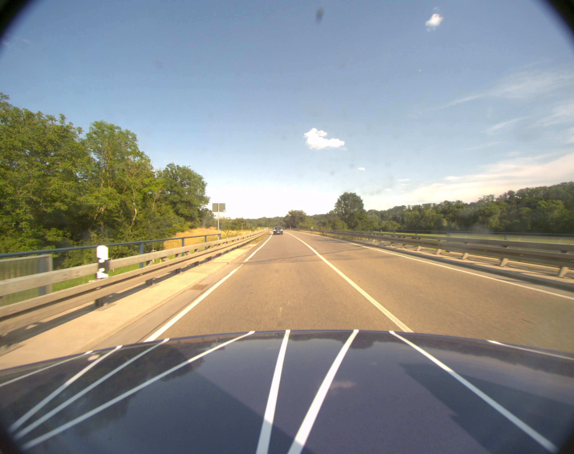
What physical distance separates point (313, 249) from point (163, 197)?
2283 inches

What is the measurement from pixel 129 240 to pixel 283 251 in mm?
25684

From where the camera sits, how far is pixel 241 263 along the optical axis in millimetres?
9515

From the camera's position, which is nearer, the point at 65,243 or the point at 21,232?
the point at 21,232

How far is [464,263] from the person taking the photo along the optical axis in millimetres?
7256

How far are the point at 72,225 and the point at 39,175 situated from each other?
30.7ft

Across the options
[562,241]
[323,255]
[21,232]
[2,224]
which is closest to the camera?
[562,241]

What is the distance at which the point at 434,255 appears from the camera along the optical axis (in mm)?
9191

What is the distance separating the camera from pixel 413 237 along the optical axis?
10708 millimetres

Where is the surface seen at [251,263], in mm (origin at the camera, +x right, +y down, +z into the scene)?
(-1706, 1626, 9491)

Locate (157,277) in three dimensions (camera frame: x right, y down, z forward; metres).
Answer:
(-3.16, 1.17, 4.88)

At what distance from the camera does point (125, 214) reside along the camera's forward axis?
29.6 m

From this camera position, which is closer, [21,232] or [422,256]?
[422,256]

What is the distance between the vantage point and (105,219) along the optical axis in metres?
25.6

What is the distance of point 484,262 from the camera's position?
7389 mm

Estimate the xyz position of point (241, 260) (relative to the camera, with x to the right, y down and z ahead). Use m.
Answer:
(-2.44, 1.61, 10.54)

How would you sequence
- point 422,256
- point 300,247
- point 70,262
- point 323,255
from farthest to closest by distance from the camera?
point 70,262 → point 300,247 → point 323,255 → point 422,256

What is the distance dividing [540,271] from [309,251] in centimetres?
901

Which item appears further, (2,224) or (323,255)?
(2,224)

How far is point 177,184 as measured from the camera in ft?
196

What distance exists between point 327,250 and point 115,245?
29.5 metres

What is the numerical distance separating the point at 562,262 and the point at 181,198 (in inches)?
2773

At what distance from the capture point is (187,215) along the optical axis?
6861 cm
